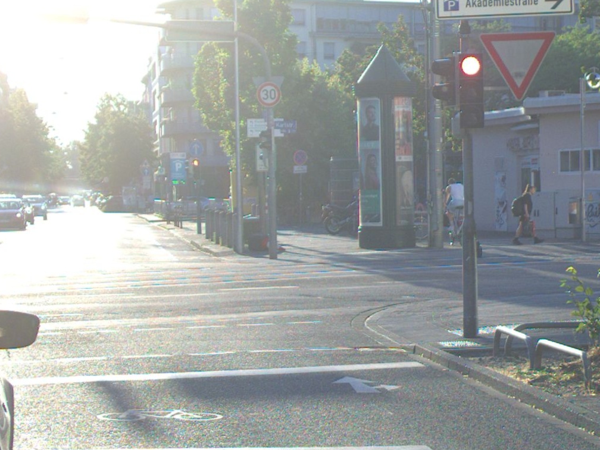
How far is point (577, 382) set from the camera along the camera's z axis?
16.4 m

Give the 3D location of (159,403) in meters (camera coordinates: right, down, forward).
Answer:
(-1.07, 1.35, 15.52)

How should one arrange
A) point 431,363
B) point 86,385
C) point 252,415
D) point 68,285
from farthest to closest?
point 68,285 → point 431,363 → point 86,385 → point 252,415

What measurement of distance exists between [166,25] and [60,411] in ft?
112

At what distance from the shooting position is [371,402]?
15704mm

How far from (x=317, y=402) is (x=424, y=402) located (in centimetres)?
82

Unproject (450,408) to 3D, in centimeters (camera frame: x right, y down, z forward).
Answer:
(113, 137, 1524)

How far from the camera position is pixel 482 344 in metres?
20.5

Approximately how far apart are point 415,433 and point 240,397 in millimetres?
2724

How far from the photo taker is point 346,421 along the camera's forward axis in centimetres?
1431

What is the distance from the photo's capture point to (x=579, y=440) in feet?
43.0

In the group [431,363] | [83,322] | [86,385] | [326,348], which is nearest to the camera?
[86,385]

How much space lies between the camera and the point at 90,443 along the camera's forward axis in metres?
13.0

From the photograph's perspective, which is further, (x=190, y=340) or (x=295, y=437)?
(x=190, y=340)

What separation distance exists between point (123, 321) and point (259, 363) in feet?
21.4

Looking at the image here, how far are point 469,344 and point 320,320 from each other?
200 inches

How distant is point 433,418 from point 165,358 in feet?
19.1

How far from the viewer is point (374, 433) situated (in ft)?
44.6

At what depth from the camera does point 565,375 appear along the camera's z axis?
55.7ft

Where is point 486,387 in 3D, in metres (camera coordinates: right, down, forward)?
(1.55, 1.34, 16.88)

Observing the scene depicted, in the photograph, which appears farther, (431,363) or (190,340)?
(190,340)

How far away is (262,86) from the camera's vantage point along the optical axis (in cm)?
6021

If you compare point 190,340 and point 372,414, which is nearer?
point 372,414
